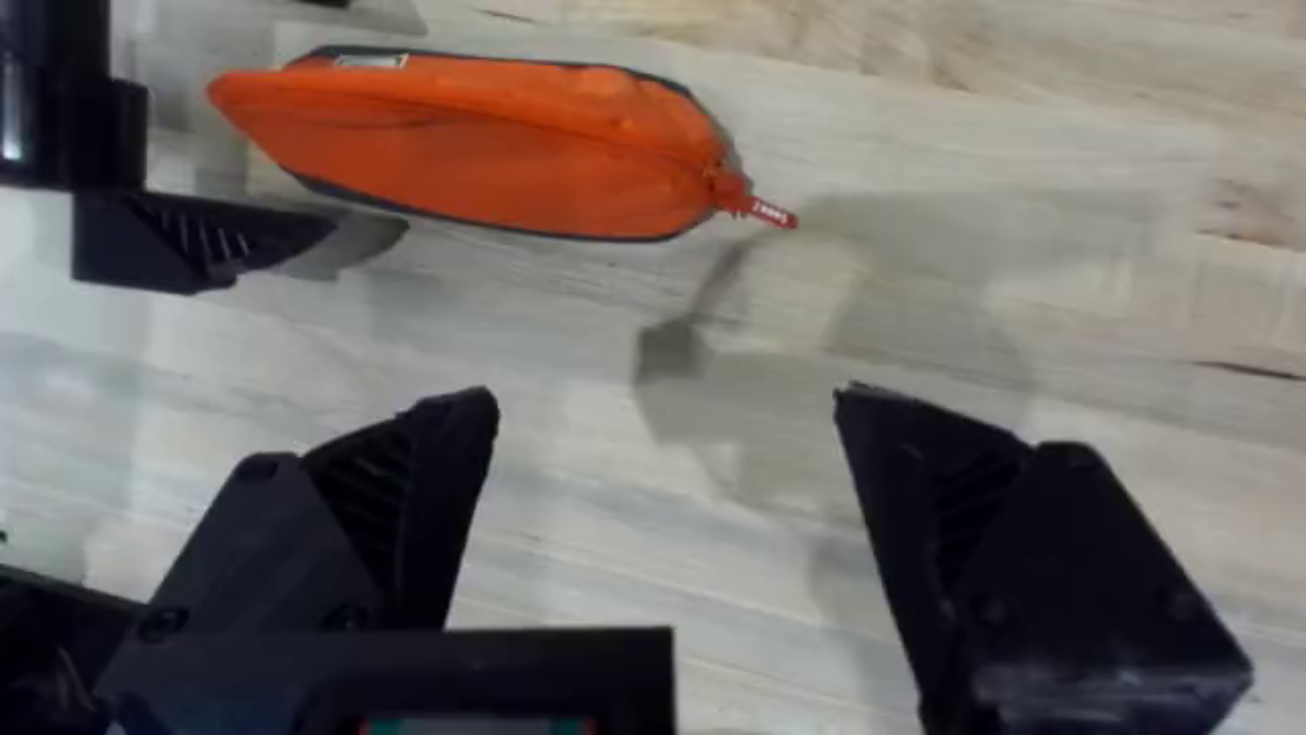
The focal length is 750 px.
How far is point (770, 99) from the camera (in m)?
0.372
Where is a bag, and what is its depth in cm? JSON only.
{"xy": [533, 145], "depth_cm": 31.8}
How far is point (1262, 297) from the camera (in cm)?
35.0
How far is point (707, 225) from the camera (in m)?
0.384
